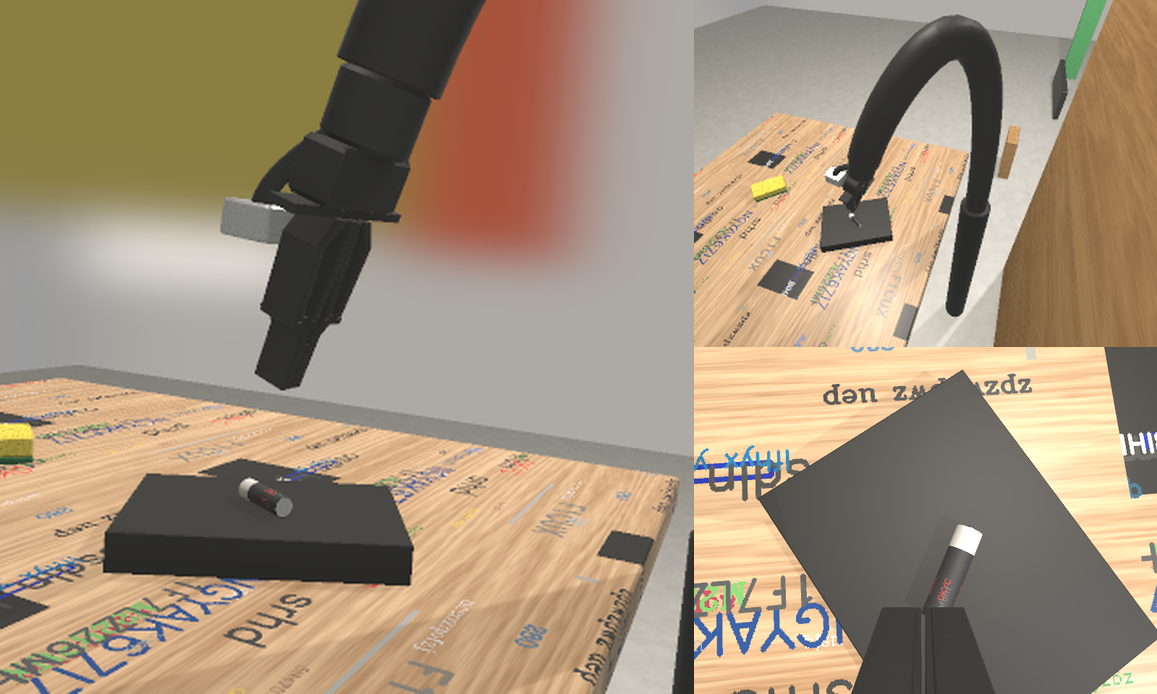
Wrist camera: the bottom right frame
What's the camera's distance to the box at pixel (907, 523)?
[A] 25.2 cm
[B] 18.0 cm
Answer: [B] 18.0 cm
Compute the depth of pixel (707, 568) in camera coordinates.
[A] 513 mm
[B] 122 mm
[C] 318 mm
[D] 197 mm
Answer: [D] 197 mm
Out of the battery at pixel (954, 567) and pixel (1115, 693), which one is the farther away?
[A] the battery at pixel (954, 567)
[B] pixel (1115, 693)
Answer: [B] pixel (1115, 693)
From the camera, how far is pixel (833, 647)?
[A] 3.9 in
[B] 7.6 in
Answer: [B] 7.6 in
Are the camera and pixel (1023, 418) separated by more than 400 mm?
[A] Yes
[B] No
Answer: [B] No
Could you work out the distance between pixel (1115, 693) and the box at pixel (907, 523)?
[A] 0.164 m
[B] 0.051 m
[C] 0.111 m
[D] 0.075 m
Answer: [A] 0.164 m
